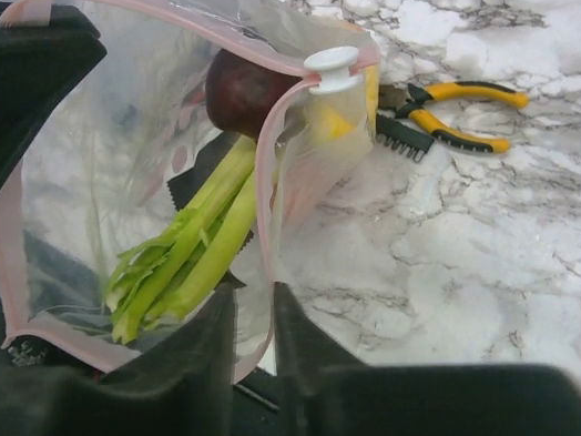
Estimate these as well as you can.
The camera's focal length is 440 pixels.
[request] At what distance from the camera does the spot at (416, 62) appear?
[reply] 410 mm.
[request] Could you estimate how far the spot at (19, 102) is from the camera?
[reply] 146 mm.
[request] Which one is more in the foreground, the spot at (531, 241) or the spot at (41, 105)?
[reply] The spot at (41, 105).
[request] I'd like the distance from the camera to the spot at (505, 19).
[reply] 391 mm.
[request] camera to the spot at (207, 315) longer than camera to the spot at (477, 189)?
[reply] No.
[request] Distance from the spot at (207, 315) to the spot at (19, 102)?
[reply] 104 mm.
